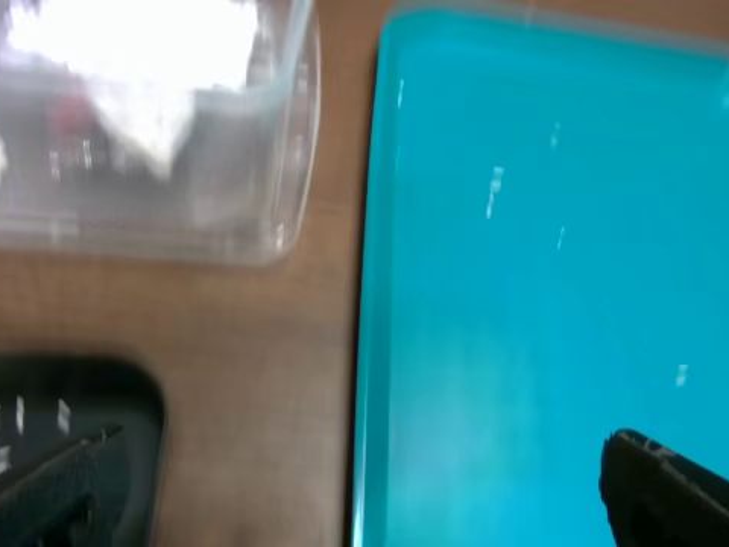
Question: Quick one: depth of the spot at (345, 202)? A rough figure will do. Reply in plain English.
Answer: It's about 273 millimeters away.

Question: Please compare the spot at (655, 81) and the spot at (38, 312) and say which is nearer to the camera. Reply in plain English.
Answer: It's the spot at (38, 312).

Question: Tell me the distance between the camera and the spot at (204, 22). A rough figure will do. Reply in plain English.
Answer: Looks like 264 millimeters.

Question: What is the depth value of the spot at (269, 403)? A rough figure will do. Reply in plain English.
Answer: Its depth is about 215 millimeters.

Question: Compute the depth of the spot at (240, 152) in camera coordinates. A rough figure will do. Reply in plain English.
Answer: Roughly 224 millimeters from the viewpoint.

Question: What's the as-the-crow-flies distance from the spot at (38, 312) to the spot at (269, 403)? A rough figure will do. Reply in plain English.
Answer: About 112 millimeters apart.

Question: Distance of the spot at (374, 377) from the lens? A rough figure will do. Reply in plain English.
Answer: Roughly 221 millimeters from the viewpoint.

